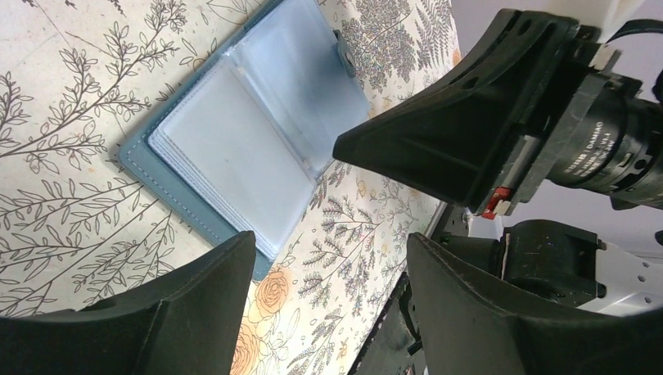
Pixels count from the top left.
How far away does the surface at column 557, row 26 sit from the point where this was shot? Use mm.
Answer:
151 mm.
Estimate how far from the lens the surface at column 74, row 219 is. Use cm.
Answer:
13.5 cm.
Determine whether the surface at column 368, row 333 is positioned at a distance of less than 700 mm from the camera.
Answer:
Yes.
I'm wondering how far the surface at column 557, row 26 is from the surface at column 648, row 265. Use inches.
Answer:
11.5 in.
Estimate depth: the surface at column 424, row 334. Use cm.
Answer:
12.0 cm.
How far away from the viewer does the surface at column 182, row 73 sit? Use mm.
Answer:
171 mm.
